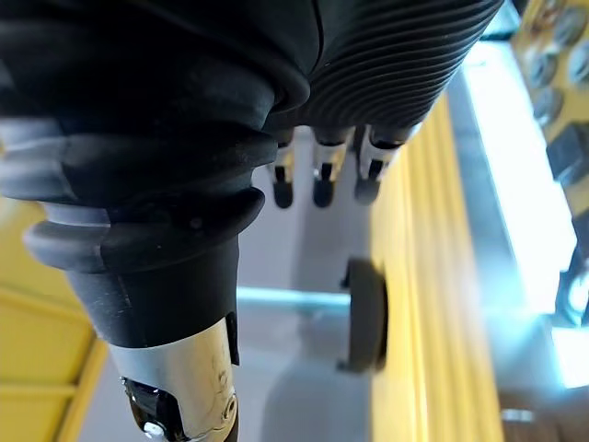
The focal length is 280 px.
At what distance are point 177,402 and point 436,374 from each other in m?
0.226

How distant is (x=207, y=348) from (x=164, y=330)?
0.043 feet

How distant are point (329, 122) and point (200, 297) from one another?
0.217ft

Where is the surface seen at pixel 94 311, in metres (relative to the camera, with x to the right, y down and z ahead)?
(-0.046, 0.018, 0.065)

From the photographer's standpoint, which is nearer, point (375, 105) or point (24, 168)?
point (24, 168)

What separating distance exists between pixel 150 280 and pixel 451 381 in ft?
0.847

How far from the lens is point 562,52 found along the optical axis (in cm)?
71.0

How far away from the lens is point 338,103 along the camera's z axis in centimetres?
8.0

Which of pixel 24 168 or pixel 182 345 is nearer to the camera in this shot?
pixel 24 168

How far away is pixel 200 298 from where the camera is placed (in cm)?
7.0

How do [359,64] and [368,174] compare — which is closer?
[359,64]

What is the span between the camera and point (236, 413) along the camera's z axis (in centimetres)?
9.2

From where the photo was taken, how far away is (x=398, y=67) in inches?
2.74

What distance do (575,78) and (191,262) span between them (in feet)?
3.322

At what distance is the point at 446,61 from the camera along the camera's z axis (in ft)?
0.231

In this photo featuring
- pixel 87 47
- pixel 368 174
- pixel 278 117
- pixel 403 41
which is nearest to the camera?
pixel 87 47

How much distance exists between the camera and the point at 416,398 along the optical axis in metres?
0.224

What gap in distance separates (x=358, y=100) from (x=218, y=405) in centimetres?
10.0

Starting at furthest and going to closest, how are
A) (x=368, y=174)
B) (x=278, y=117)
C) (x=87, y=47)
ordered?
(x=368, y=174), (x=278, y=117), (x=87, y=47)

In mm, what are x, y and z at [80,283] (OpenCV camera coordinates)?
(-45, 11, 60)

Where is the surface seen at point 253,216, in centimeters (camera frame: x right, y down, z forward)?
(-0.9, -0.4, 7.1)

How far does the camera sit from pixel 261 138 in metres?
0.069

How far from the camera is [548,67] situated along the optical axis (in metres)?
0.767
